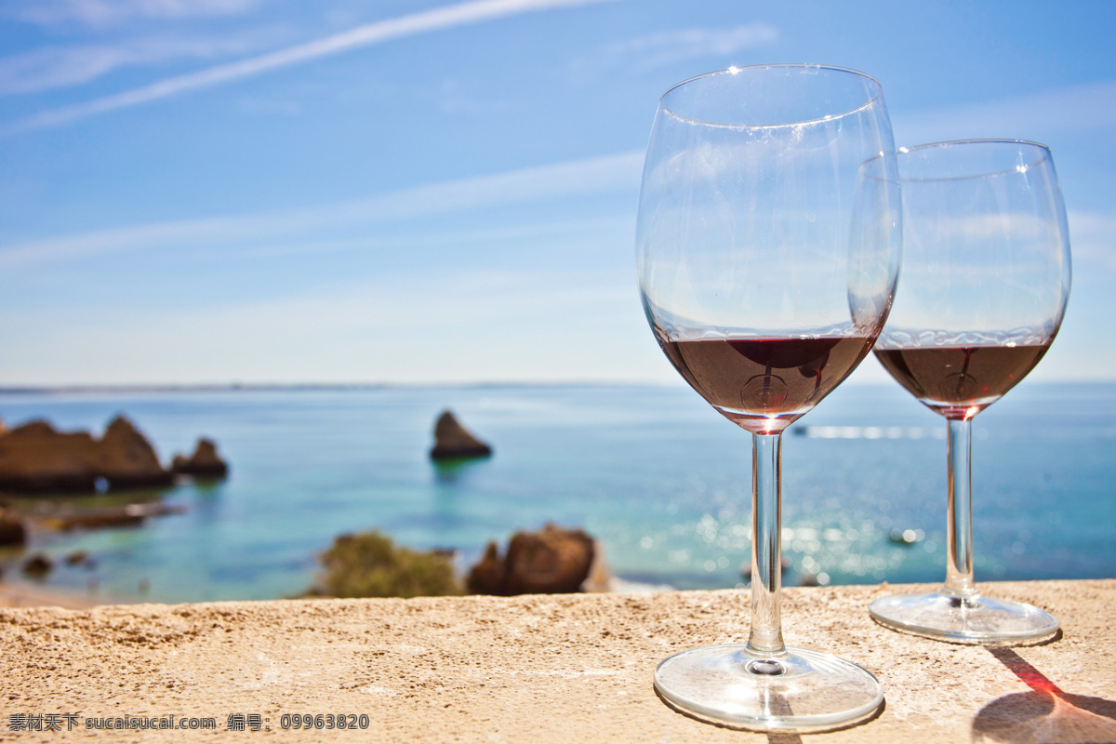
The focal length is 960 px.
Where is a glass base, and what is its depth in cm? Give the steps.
Pixel: (766, 688)
Endpoints: (655, 680), (883, 697)
Size in the image = √((883 − 655)² + (697 − 680)²) = 229 px
Real size ≈ 7.1 cm
Depth = focal length × real size ÷ size in the image = 960 × 7.1 ÷ 229 = 29.8 cm
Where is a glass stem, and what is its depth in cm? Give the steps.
Pixel: (765, 547)
Endpoints: (765, 435), (765, 656)
Size in the image = 656 − 435 = 221 px
Real size ≈ 6.9 cm
Depth = focal length × real size ÷ size in the image = 960 × 6.9 ÷ 221 = 30.0 cm
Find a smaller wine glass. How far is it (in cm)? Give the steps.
Pixel: (973, 336)
Endpoints: (955, 639), (987, 139)
Size in the image = √((987 − 955)² + (639 − 139)²) = 501 px
Real size ≈ 20.2 cm
Depth = focal length × real size ÷ size in the image = 960 × 20.2 ÷ 501 = 38.7 cm
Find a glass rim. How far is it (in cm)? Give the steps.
Pixel: (775, 65)
Endpoints: (658, 100), (882, 87)
Size in the image = √((882 − 658)² + (100 − 87)²) = 224 px
Real size ≈ 7.0 cm
Depth = focal length × real size ÷ size in the image = 960 × 7.0 ÷ 224 = 30.0 cm
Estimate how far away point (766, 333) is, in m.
0.279
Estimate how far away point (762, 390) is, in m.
0.296
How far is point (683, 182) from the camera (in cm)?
28.8
